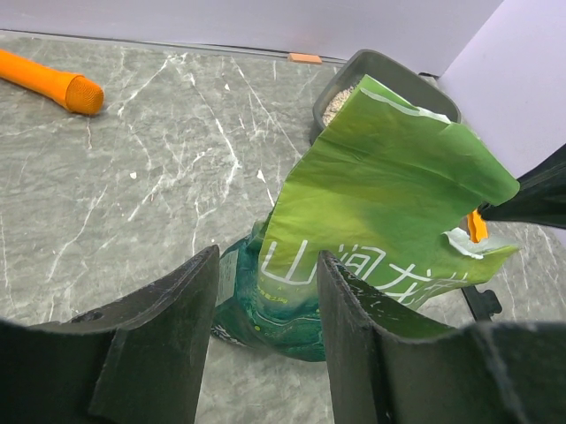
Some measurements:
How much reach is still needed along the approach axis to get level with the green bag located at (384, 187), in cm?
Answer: 5.7cm
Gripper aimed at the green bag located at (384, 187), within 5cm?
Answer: no
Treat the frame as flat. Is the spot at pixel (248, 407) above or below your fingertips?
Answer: below
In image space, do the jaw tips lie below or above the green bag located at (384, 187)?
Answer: below
